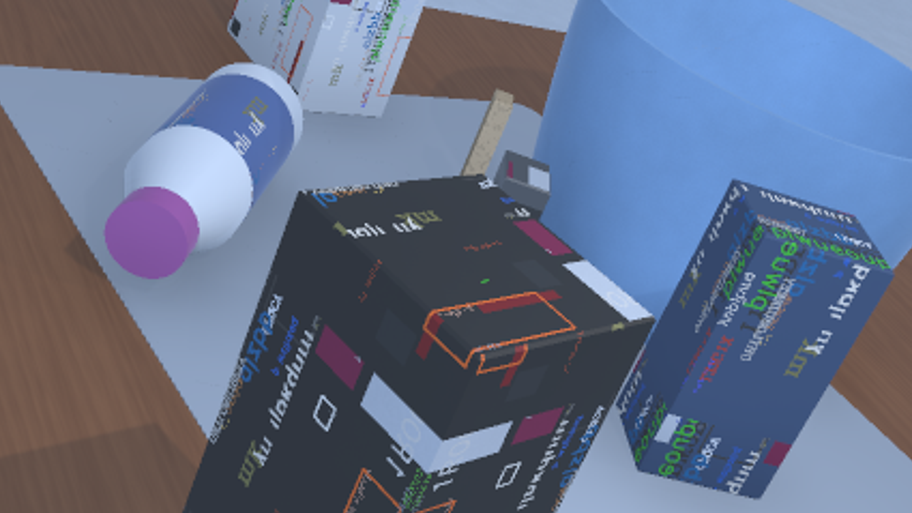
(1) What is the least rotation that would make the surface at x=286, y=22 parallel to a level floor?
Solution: about 90°
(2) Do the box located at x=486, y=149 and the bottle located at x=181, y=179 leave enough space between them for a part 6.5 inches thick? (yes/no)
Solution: no
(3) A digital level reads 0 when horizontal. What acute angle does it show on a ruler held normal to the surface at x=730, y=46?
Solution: about 5°
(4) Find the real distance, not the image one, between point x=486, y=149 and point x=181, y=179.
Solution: about 7.0 inches
